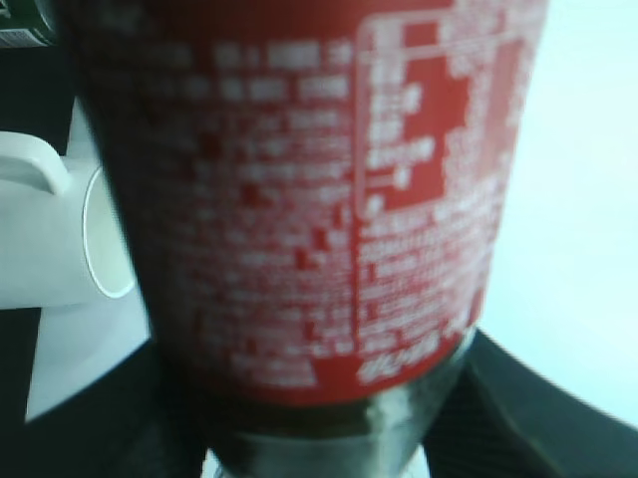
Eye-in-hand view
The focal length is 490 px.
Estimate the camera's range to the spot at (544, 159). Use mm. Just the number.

428

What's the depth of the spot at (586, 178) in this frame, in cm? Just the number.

42.3

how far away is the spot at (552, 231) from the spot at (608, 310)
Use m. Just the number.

0.080

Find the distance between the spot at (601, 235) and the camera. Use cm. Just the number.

42.0

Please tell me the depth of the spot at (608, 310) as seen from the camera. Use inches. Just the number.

16.4

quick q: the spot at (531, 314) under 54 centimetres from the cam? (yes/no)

yes

